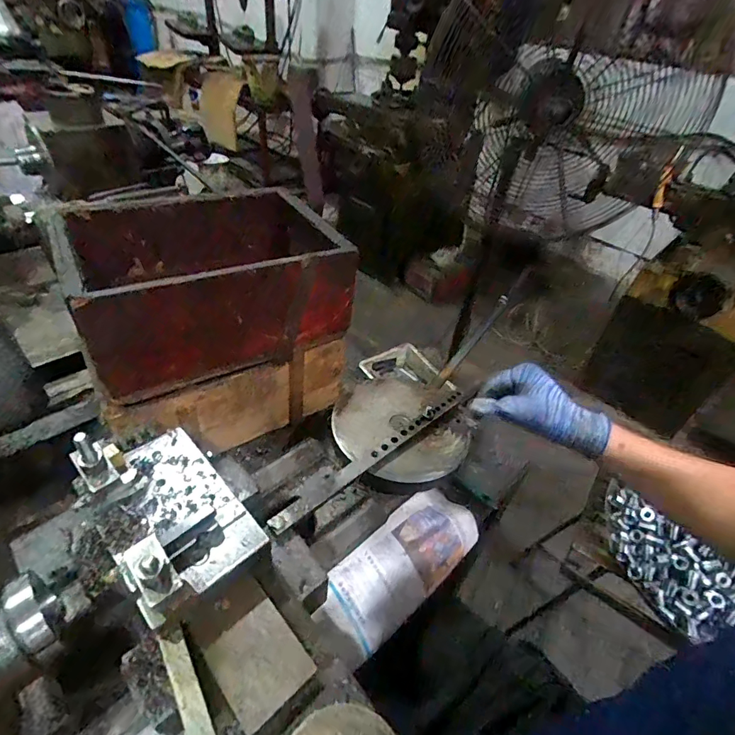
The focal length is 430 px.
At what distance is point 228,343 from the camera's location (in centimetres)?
58.1

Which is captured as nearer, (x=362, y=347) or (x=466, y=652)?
(x=466, y=652)

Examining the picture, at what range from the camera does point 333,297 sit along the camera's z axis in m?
0.639

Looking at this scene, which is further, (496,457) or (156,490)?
(496,457)

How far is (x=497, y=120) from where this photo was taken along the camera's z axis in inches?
41.38

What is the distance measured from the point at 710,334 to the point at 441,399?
1573 mm

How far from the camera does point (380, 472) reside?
539mm

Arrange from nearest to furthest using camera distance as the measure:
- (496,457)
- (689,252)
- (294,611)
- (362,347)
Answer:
1. (294,611)
2. (496,457)
3. (362,347)
4. (689,252)

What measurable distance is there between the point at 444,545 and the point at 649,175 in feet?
5.853

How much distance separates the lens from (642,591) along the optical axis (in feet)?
2.154

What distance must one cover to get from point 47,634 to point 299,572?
0.212m

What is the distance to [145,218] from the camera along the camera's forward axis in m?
0.650

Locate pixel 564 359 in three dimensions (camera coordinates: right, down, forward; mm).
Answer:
(919, -37, 2024)

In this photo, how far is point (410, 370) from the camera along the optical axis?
0.907 meters

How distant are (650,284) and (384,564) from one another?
1.736 meters

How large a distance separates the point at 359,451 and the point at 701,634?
0.557 m

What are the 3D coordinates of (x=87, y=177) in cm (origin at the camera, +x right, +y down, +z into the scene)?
(-66.9, -45.4, 103.6)

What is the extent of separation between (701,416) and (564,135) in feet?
4.665

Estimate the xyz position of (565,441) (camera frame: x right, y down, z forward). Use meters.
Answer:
(0.204, 0.076, 0.448)

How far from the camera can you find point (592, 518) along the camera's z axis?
789 millimetres

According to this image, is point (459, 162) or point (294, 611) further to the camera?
point (459, 162)

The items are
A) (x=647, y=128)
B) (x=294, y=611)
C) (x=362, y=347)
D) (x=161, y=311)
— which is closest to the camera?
(x=294, y=611)

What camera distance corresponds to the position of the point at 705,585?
63.0cm
